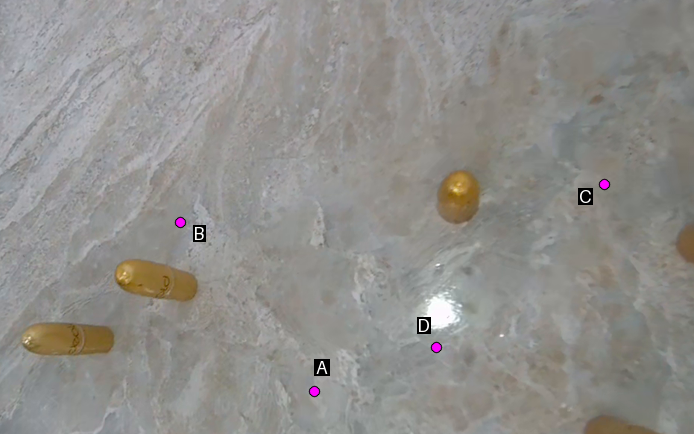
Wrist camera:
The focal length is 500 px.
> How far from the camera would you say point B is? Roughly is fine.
About 32 centimeters.
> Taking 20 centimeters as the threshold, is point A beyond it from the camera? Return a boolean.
True
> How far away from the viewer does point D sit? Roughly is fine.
About 28 centimeters.
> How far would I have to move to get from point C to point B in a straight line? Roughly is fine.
About 23 centimeters.
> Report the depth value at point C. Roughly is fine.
About 29 centimeters.
